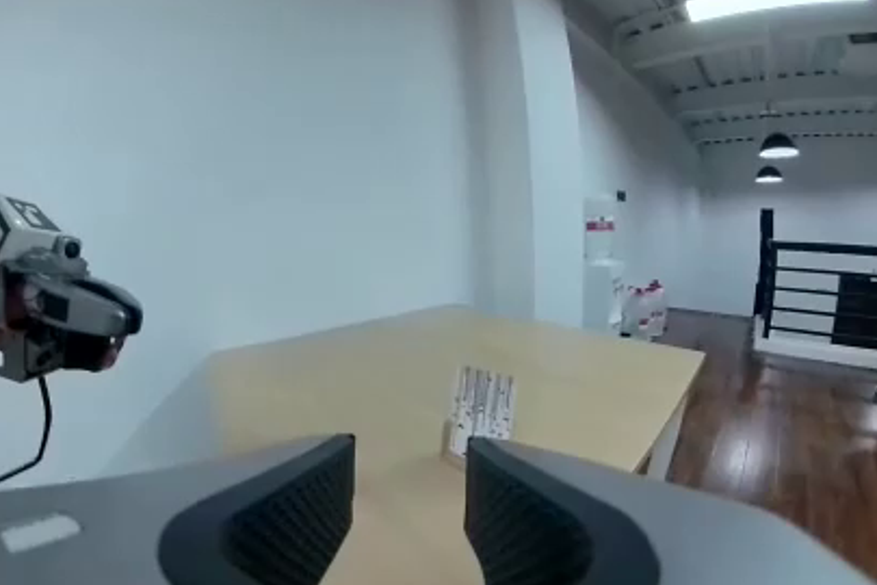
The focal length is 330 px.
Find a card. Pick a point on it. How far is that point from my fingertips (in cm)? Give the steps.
Where the fingertips would meet: at (386, 430), depth ≈ 10.7 cm
Card: at (481, 401), depth ≈ 42.7 cm
Forward = object depth - fingertip depth = 42.7 - 10.7 = 32.0 cm
Right of the fingertips ≈ 11.1 cm
Down from the fingertips ≈ 11.9 cm
Total distance = sqrt(forward^2 + right^2 + down^2) = sqrt(32.0^2 + 11.1^2 + 11.9^2) = 35.9 cm
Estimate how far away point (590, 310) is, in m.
2.031
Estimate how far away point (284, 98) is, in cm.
101.2
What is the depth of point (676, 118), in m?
3.918
